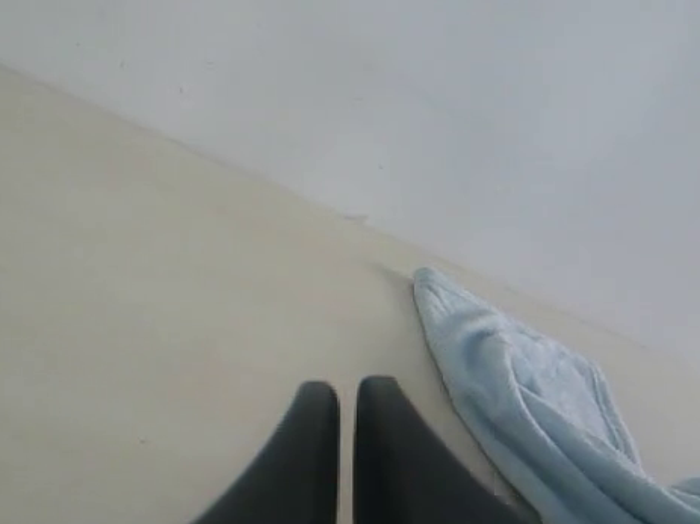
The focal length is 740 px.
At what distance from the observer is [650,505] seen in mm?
503

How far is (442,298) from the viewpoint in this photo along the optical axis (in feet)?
2.444

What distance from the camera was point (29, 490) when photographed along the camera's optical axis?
1.061ft

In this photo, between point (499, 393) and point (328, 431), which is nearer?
point (328, 431)

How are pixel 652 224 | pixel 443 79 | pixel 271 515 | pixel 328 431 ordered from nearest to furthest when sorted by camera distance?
pixel 271 515, pixel 328 431, pixel 443 79, pixel 652 224

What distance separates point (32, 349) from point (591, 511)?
1.251ft

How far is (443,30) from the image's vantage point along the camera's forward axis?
0.680 meters

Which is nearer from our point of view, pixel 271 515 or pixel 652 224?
pixel 271 515

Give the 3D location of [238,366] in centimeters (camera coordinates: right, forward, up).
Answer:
(-7.2, 48.0, -6.8)

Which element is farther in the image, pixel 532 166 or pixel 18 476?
pixel 532 166

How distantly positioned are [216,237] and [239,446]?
23.0 cm

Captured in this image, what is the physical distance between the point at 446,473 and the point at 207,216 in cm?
56.1

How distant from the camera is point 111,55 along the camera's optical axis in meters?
0.650

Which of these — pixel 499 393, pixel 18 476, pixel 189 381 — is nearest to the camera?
pixel 18 476

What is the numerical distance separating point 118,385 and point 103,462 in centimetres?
5.5

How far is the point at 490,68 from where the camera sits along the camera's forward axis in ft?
2.326

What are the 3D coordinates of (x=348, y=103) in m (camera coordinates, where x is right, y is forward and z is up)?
(-0.001, 0.712, 0.152)

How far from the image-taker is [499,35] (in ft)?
2.265

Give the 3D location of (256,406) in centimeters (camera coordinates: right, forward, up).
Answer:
(-5.8, 45.6, -8.9)

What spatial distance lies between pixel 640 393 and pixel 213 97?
1.799 feet

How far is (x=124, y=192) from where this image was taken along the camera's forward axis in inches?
22.96

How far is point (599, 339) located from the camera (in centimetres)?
90.5

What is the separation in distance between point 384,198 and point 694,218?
1.198 feet
